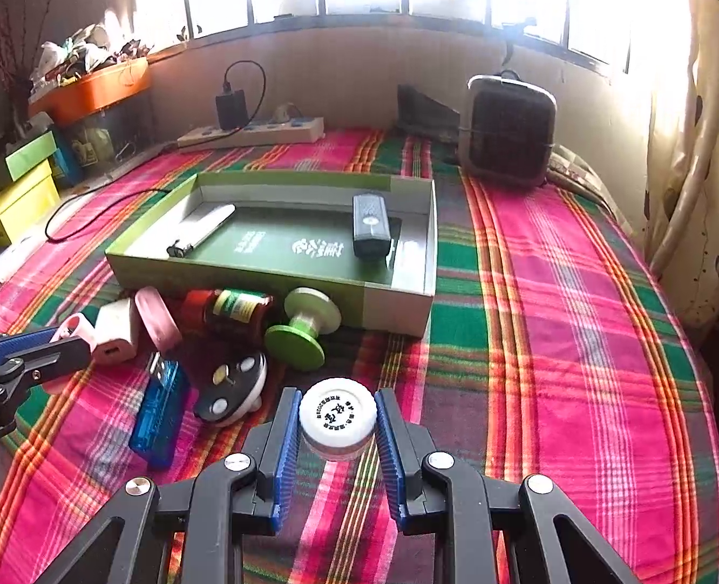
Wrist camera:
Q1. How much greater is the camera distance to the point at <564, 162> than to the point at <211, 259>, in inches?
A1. 6.3 inches.

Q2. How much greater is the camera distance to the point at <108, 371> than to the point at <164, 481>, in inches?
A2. 1.7 inches.

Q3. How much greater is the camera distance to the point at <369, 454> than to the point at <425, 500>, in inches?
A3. 3.0 inches.

